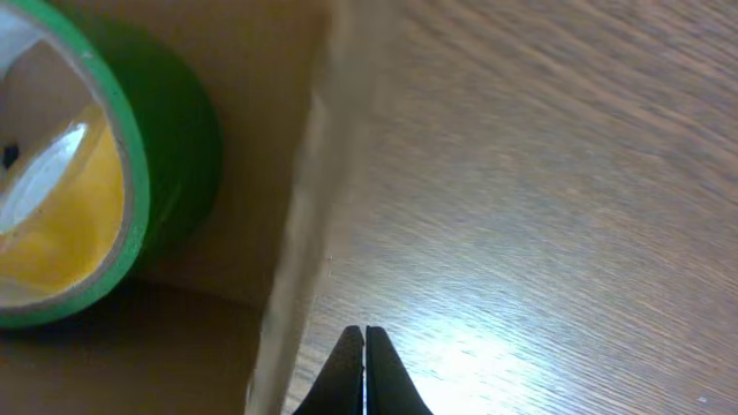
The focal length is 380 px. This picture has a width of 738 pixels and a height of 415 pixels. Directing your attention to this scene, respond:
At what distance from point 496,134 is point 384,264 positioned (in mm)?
67

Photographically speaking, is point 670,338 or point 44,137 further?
point 670,338

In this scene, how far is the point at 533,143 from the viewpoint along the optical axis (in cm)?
14.2

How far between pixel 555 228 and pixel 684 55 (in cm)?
7.6

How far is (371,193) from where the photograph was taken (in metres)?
0.146

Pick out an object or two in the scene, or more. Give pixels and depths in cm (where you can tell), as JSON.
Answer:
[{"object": "roll", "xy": [174, 138]}, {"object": "cardboard wall", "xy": [302, 232], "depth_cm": 14.9}]

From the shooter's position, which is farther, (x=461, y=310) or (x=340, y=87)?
(x=461, y=310)

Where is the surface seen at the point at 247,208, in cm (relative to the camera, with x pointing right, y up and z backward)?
(-4.6, -0.1, -14.6)

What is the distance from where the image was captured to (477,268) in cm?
15.3

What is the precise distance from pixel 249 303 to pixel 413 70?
0.113 meters

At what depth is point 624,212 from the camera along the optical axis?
0.148 meters

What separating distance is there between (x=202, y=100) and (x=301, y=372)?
0.390ft

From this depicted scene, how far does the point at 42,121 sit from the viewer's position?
133 mm

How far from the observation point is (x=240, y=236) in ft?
0.487

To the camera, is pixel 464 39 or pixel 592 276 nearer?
pixel 464 39

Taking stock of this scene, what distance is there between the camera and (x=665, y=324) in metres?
0.161

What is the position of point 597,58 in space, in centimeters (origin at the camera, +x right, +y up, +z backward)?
(8.4, 5.4, -13.4)

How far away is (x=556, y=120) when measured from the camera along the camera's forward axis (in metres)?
0.140
